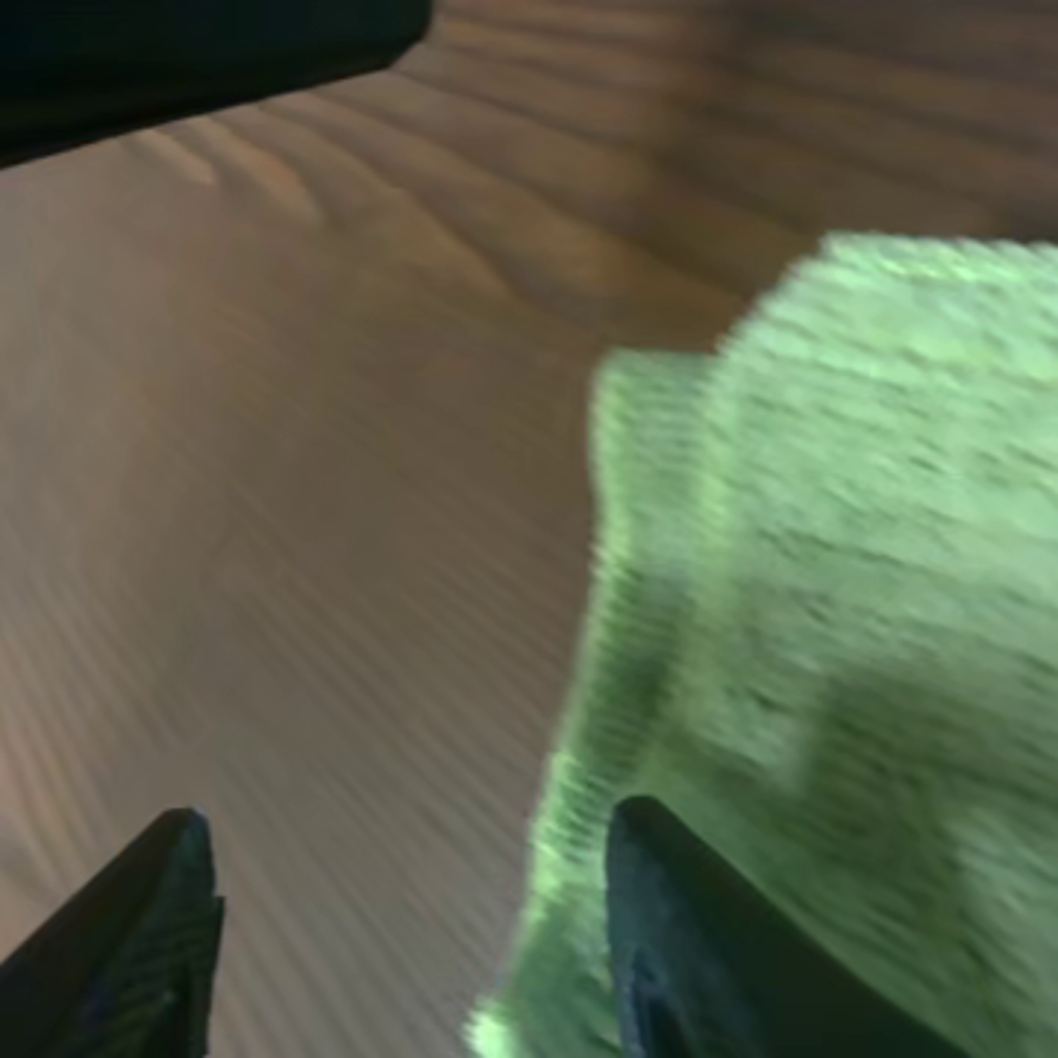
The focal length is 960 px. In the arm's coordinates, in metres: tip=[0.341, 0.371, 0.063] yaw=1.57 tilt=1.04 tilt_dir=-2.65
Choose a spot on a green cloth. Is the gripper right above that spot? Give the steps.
Green cloth: at (959, 671)
Spot straight below the gripper: (531, 891)
Offset right in the picture ≈ 0.050 m
Offset up in the picture ≈ 0.018 m
Picture right, in the arm's axes = (cos(yaw), sin(yaw)) = (cos(1.57), sin(1.57)) = (0.001, 1.000)
Picture up, in the arm's axes = (-sin(yaw), cos(yaw)) = (-1.000, 0.001)
Move = offset right * picture right + offset up * picture up = 0.050 * (0.001, 1.000) + 0.018 * (-1.000, 0.001) = (-0.018, 0.050) m
New position = tip + move = (0.341, 0.371) + (-0.018, 0.050) = (0.323, 0.421) m
Distance to move = sqrt((-0.018)^2 + 0.050^2) = 0.053 m
Lined up (within 0.02 m)? 0.053 >= 0.02, so no
